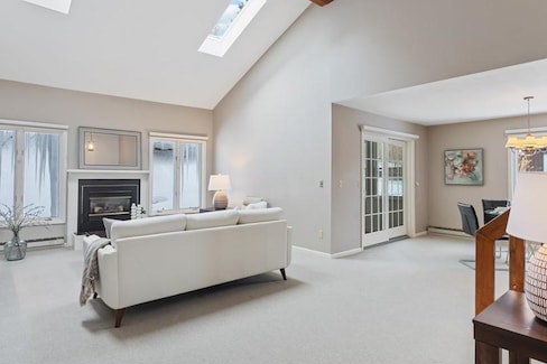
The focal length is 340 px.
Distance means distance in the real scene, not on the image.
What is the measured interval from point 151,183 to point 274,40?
350cm

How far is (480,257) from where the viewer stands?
89.2 inches

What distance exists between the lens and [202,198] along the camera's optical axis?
7.42m

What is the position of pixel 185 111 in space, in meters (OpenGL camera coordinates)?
(-1.81, 1.47, -7.16)

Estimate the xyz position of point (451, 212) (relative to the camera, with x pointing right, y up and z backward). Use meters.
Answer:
(3.51, -0.59, -6.65)

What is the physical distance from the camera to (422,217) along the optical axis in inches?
269

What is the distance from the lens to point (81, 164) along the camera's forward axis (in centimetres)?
593

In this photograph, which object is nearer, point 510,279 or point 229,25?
point 510,279

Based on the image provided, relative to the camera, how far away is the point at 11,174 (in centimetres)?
548

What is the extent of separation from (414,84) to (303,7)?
2.44 m

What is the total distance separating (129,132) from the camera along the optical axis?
6439mm

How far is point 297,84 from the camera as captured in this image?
5.57 metres

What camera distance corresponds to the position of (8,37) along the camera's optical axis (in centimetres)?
476

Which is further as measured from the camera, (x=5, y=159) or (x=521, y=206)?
(x=5, y=159)

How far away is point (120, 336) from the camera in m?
2.63

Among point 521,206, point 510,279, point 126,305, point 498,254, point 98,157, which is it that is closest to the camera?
point 521,206

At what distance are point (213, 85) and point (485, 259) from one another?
5.70 metres

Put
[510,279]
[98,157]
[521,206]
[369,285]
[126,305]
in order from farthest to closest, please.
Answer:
[98,157] → [369,285] → [126,305] → [510,279] → [521,206]

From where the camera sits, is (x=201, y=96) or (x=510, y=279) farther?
(x=201, y=96)

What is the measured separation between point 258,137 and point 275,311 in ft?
12.5

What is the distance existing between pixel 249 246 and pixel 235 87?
13.7ft

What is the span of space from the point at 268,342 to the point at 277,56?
4.82 meters

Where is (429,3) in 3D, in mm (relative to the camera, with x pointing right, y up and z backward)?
(1846, 2105, -3941)
